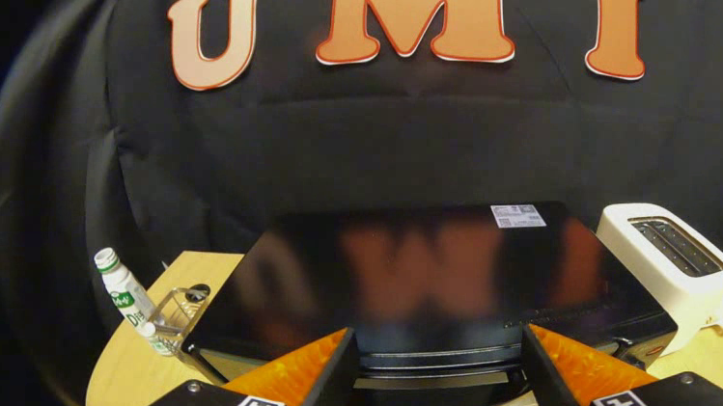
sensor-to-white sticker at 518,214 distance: 10.5 in
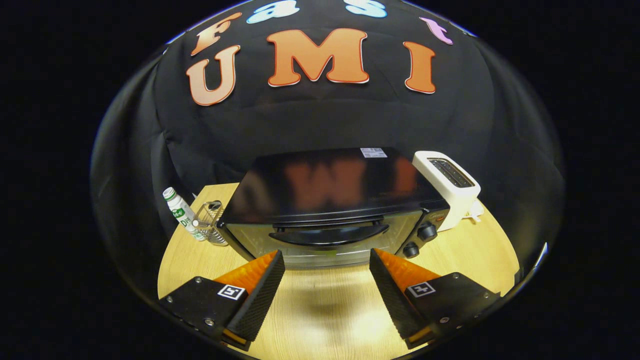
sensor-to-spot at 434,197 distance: 7.5 in
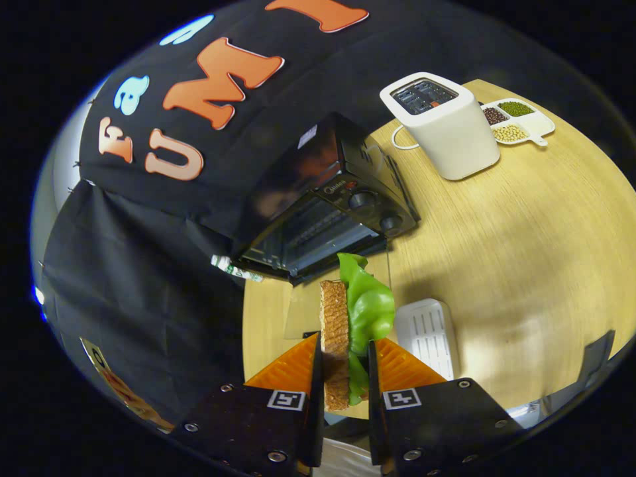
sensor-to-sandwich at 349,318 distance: 4.9 in
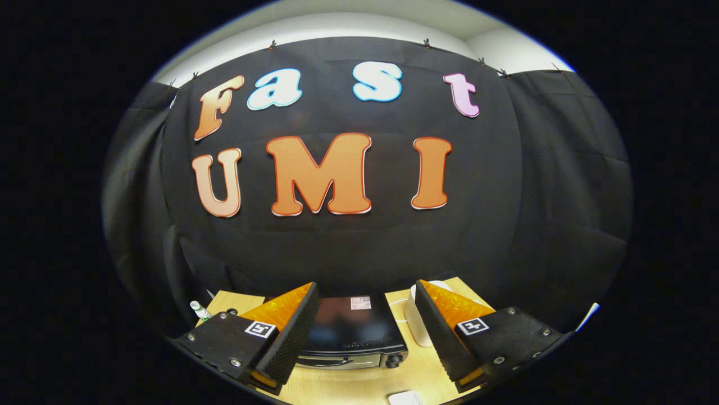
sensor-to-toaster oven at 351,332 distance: 11.3 in
